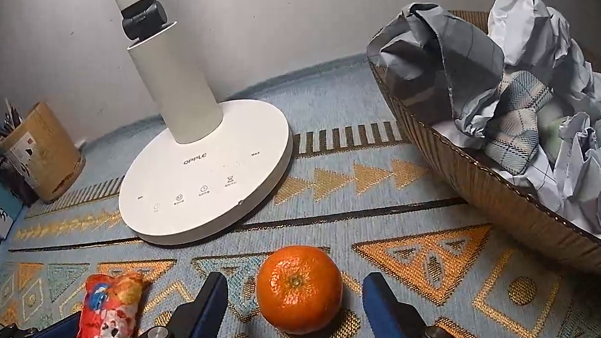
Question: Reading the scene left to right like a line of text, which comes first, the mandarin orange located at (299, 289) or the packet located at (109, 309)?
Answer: The packet.

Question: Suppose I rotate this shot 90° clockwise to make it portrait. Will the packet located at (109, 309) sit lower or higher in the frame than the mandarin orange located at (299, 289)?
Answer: Higher.

